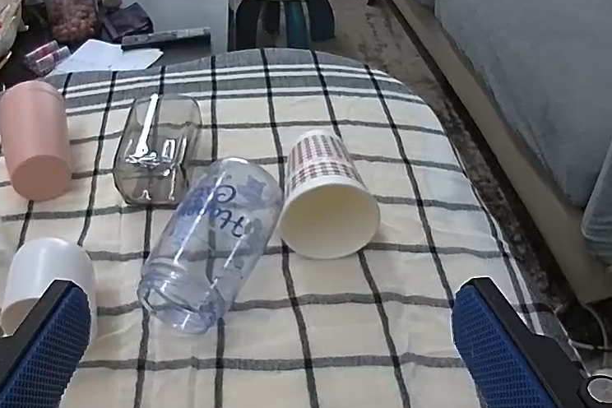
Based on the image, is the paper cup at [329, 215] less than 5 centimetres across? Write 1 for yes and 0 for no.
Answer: 0
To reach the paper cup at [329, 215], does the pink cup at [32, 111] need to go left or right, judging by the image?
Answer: right
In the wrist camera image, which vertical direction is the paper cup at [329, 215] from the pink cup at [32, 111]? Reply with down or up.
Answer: down
